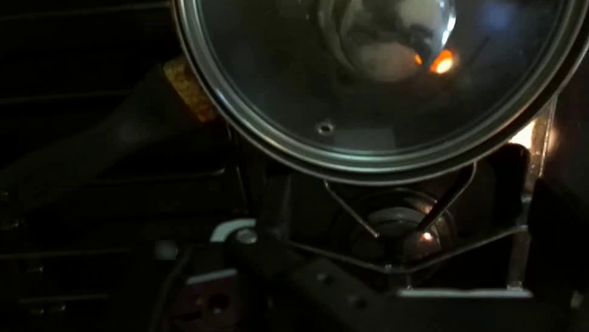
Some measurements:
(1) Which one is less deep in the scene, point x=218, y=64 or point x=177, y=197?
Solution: point x=218, y=64
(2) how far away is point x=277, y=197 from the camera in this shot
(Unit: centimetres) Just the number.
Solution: 14.1
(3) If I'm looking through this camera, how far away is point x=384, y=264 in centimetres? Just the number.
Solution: 35.8
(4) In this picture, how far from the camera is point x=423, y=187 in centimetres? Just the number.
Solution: 37.1
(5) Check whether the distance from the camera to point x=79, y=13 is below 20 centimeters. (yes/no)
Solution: No
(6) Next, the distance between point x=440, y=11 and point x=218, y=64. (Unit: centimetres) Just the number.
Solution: 11.1
